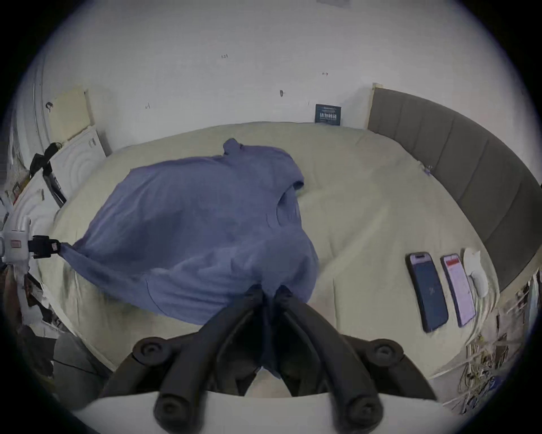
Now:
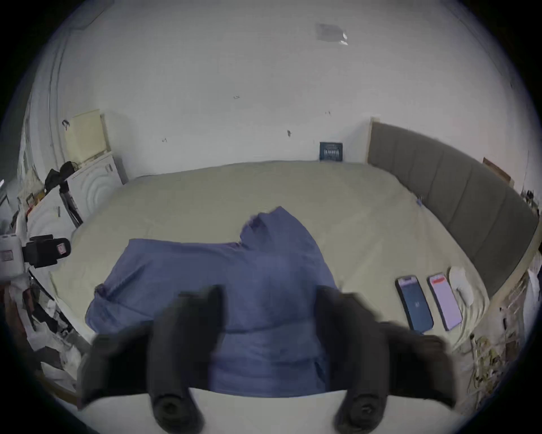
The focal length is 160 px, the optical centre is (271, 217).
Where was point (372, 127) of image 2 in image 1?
[374, 93]
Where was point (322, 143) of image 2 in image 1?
[318, 105]
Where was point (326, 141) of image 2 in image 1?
[322, 104]
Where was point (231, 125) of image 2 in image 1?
[218, 86]
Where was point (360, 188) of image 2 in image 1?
[360, 149]
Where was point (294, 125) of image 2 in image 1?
[287, 86]
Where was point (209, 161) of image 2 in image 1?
[194, 125]
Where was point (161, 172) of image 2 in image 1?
[145, 140]
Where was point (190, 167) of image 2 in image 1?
[175, 132]
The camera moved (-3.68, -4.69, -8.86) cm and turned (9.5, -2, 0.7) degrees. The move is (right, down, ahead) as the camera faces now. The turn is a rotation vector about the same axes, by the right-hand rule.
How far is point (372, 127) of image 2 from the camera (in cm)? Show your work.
Same point in image 1: (374, 93)
Lens distortion: too large to triangulate
Depth by eye ≈ 85.1 cm
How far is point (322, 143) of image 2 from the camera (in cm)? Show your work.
Same point in image 1: (318, 105)
Lens distortion: too large to triangulate
Depth by eye ≈ 103.3 cm
